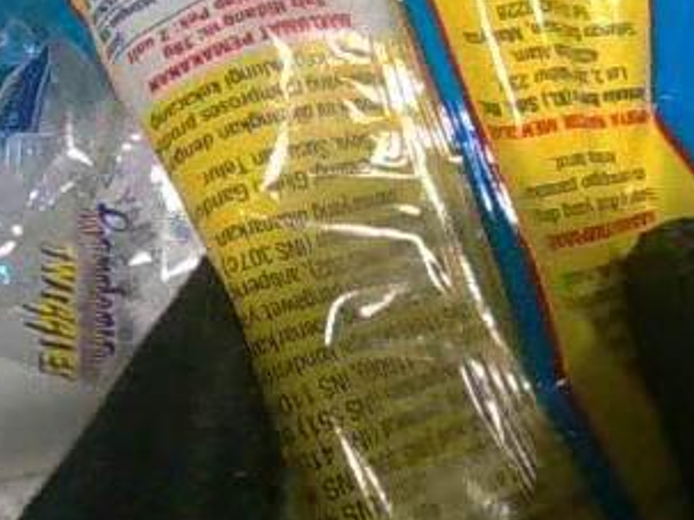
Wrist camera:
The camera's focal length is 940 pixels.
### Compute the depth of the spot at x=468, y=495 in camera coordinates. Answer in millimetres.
84

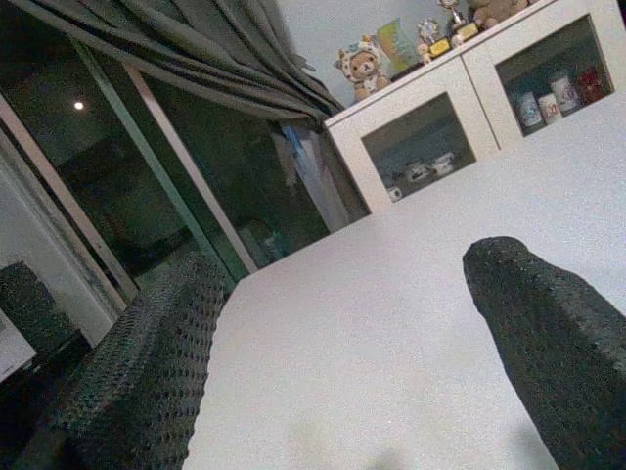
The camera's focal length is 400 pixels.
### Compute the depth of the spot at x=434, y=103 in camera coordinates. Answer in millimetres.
941

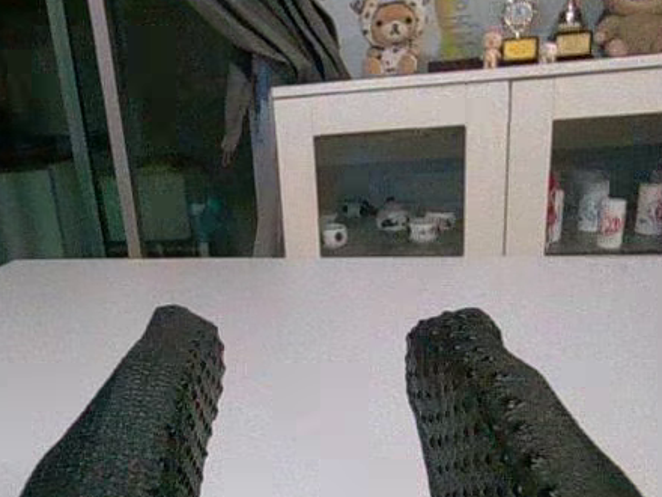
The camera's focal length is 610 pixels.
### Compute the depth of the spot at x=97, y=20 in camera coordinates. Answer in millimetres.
1278

